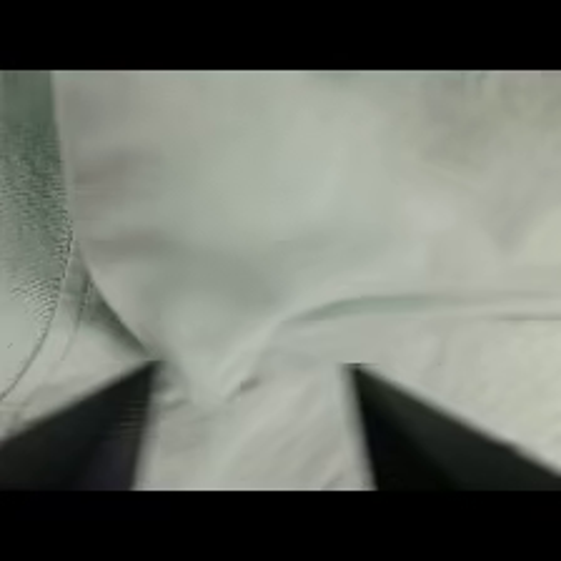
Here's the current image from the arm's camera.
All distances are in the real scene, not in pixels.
the point at (419, 381)–the point at (366, 316) distance:
58 millimeters
which nearer the point at (334, 271) vs the point at (447, 379):
the point at (334, 271)
distance from the point at (334, 271) to the point at (108, 106):
104 millimeters
depth reading for the point at (108, 106):
166 millimeters
camera-to-point at (419, 381) distance:
283 millimeters
sensor-to-point at (557, 447) distance:
369 millimeters
depth at the point at (319, 334):
243 millimeters
depth reading for the point at (366, 316):
247 millimeters
